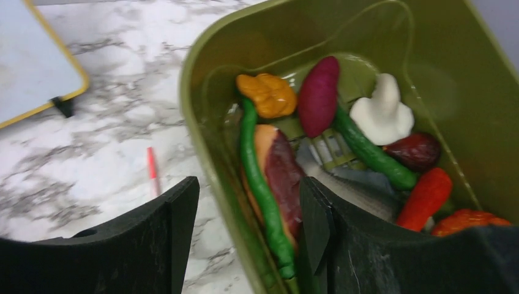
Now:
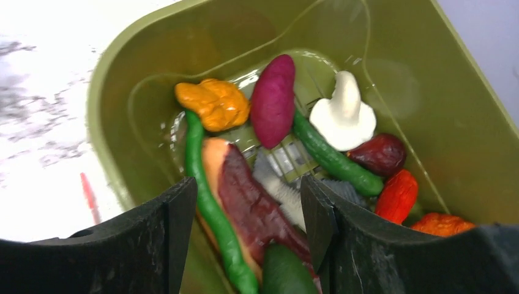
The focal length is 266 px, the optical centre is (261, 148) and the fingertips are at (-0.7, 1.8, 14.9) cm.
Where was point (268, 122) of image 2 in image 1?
[313, 114]
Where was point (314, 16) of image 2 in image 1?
[360, 23]
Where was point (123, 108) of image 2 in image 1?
[200, 90]
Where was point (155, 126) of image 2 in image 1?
[217, 109]
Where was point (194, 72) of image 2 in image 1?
[253, 66]
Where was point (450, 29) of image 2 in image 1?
[490, 37]
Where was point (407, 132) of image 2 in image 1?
[444, 132]
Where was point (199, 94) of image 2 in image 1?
[256, 84]
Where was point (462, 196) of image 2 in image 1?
[496, 193]
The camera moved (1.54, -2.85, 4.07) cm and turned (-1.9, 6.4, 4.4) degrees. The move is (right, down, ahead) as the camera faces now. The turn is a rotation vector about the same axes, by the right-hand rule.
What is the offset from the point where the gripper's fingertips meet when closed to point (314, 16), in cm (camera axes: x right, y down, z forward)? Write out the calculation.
Same point in image 1: (360, 23)
Lens distortion: small
Without the rotation = (360, 23) rotated by (1.9, -6.4, -4.4) degrees = (319, 10)
Shift in y = 10 - 16 = -6 px, too small to triangulate
Depth: about 27.7 cm
Right of the camera: about 5.6 cm
Down from the camera: about -13.9 cm
From the fingertips = (right, down, depth) - fingertips = (5.6, -13.9, 27.7) - (-0.7, 1.8, 14.9) = (6.3, -15.7, 12.8) cm
Between the fingers? no
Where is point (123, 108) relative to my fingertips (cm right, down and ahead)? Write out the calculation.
Same point in image 1: (200, 90)
Lens distortion: small
Without the rotation = (200, 90) rotated by (1.9, -6.4, -4.4) degrees = (162, 85)
Shift in x = 162 - 123 = 39 px
Pixels from centre = 162 - 261 = -99 px
Depth = (focal length * move right - pixels from centre * move ahead) / shift = (266 * 1.54 - (-99) * 4.07) / 39 = (409.64 - (-402.93)) / 39 = 812.57 / 39 = 20.8 cm
Right of the camera = (x - centre x) * depth / focal length = (123 - 261) * 20.8 / 266 = -10.8 cm
Down from the camera = (y - centre y) * depth / focal length = (108 - 148) * 20.8 / 266 = -3.1 cm
From the fingertips = (right, down, depth) - fingertips = (-10.8, -3.1, 20.8) - (-0.7, 1.8, 14.9) = (-10.1, -4.9, 5.9) cm
Between the fingers? no
